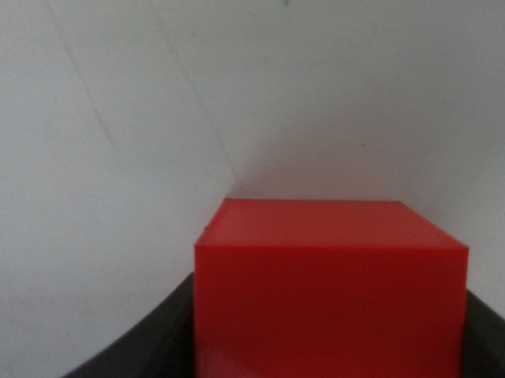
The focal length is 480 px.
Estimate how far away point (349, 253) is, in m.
0.090
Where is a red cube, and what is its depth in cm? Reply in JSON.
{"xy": [329, 294], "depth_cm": 9.1}
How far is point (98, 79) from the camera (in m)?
0.126
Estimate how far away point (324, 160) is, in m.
0.135
